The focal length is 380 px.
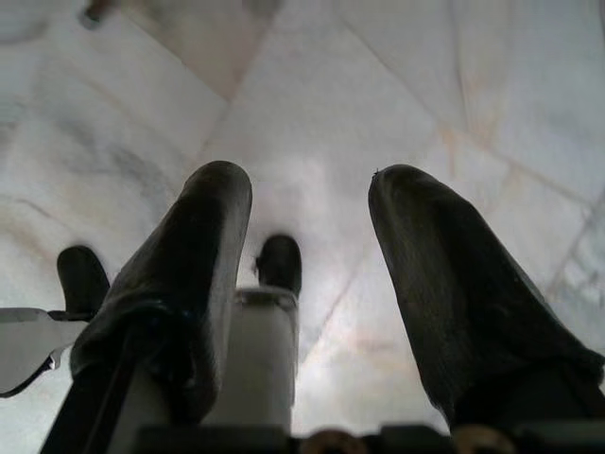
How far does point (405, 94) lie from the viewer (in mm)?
618

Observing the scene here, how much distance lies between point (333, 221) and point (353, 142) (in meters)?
0.133

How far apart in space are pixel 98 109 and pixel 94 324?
25.84 inches

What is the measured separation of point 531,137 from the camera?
2.063 feet

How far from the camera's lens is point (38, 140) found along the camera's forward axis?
2.038 feet

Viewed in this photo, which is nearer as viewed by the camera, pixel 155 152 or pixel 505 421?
pixel 505 421

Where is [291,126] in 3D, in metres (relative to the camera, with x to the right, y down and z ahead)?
(-0.018, -0.154, 0.621)

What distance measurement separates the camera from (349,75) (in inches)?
24.22

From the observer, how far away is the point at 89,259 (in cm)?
61.9

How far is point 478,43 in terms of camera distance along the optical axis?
61.3 centimetres

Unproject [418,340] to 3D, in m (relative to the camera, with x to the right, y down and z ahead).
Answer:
(0.023, 0.024, 0.075)

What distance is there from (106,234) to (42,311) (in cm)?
21.3

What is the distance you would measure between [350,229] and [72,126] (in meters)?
0.484

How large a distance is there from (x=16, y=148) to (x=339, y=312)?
0.595 m

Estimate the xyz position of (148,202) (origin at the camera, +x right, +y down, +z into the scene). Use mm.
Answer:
(-254, -30, 629)

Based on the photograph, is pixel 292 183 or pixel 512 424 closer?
pixel 512 424

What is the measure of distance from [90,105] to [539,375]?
0.708 meters

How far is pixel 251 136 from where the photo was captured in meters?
0.623

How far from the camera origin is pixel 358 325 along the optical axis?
2.101ft

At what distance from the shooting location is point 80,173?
2.050 ft

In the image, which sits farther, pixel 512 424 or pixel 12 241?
pixel 12 241
